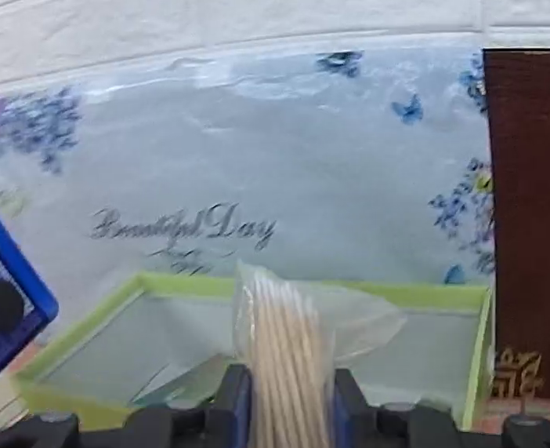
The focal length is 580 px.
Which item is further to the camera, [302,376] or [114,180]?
[114,180]

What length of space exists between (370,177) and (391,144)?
0.027 meters

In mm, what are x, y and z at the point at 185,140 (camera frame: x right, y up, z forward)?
(-67, 62, 429)

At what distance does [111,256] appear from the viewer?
1.629ft

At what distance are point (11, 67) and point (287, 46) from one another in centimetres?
28.4

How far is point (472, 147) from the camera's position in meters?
0.350

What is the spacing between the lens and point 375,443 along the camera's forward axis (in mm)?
93

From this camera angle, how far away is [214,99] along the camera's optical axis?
410 mm

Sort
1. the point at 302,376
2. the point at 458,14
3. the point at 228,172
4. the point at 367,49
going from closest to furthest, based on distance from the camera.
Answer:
the point at 302,376
the point at 458,14
the point at 367,49
the point at 228,172

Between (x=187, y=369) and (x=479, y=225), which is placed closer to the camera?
(x=479, y=225)

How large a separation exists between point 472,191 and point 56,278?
0.389 metres

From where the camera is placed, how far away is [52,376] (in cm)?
37.0

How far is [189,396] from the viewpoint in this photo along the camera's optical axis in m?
0.418

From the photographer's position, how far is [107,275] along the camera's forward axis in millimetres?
506

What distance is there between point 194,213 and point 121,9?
178mm

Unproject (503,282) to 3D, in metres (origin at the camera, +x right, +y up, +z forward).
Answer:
(0.153, -0.039, 0.369)

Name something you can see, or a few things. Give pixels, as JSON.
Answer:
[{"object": "green box", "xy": [475, 351]}]

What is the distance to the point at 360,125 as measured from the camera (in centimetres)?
37.4
